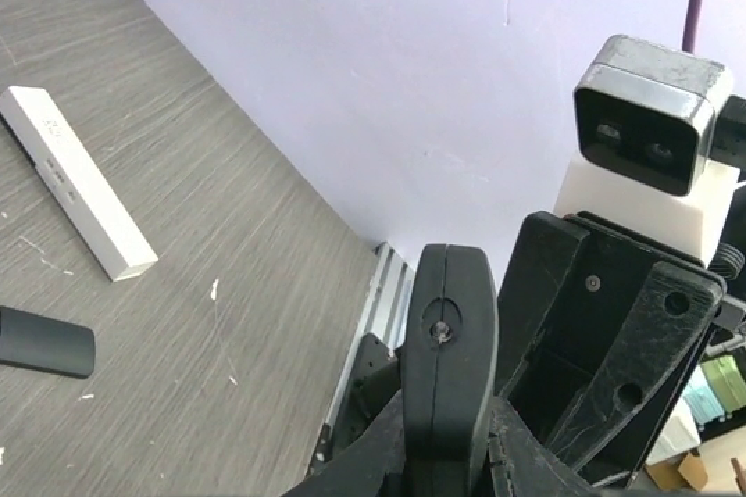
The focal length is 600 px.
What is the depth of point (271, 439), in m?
0.50
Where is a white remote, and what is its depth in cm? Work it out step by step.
Position in the image: (74, 181)
Edges: (53, 194), (96, 166)
Apparent span = √((96 − 53)² + (194 − 166)²) = 51 px
True span ≈ 3.6 cm
Depth = focal length × true span / apparent span = 600 × 3.6 / 51 = 42.4 cm
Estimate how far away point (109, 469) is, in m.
0.37
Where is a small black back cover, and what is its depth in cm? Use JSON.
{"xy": [45, 340], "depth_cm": 37.6}
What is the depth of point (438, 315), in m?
0.09
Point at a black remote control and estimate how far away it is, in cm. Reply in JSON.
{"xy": [449, 353], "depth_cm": 8.5}
